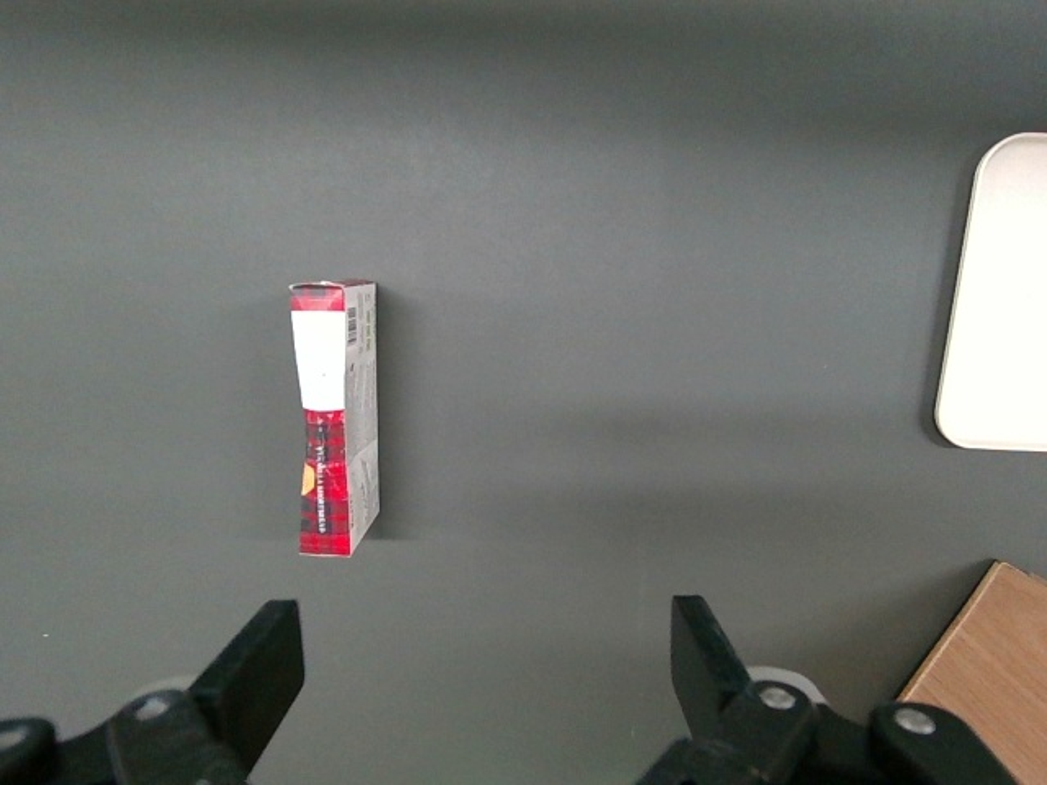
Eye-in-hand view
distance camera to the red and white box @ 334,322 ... 43.2 cm
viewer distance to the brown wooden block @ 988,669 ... 53.8 cm
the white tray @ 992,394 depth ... 54.3 cm
